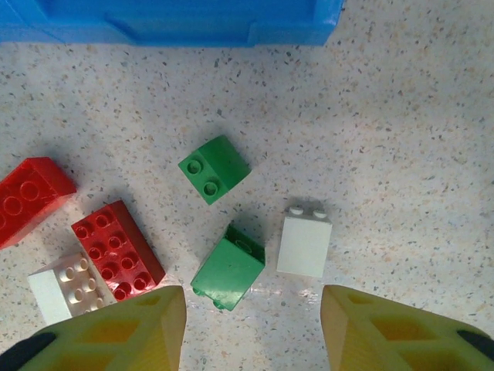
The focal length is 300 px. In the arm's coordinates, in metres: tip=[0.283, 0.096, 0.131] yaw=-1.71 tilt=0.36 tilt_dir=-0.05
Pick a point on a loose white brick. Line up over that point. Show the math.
Loose white brick: pixel (304, 241)
Spot straight below the gripper: (257, 220)
Offset right in the image ≈ 0.031 m
Offset up in the image ≈ -0.011 m
Image right, in the arm's axes = (cos(yaw), sin(yaw)) = (cos(-1.71), sin(-1.71)) = (-0.139, -0.990)
Image up, in the arm's axes = (-sin(yaw), cos(yaw)) = (0.990, -0.139)
Move = offset right × image right + offset up × image up = 0.031 × (-0.139, -0.990) + (-0.011) × (0.990, -0.139) = (-0.015, -0.029) m
New position = tip + move = (0.283, 0.096) + (-0.015, -0.029) = (0.268, 0.067) m
Distance to move = √((-0.015)² + (-0.029)²) = 0.033 m
Lined up already (within 0.02 m)? 0.033 ≥ 0.02, so no
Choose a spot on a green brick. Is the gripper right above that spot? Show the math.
Green brick: pixel (229, 267)
Spot straight below the gripper: (257, 220)
Offset right in the image ≈ -0.017 m
Offset up in the image ≈ -0.023 m
Image right, in the arm's axes = (cos(yaw), sin(yaw)) = (cos(-1.71), sin(-1.71)) = (-0.139, -0.990)
Image up, in the arm's axes = (-sin(yaw), cos(yaw)) = (0.990, -0.139)
Move = offset right × image right + offset up × image up = -0.017 × (-0.139, -0.990) + (-0.023) × (0.990, -0.139) = (-0.020, 0.020) m
New position = tip + move = (0.283, 0.096) + (-0.020, 0.020) = (0.263, 0.116) m
Distance to move = √((-0.020)² + 0.020²) = 0.028 m
Lined up (within 0.02 m)? 0.028 ≥ 0.02, so no
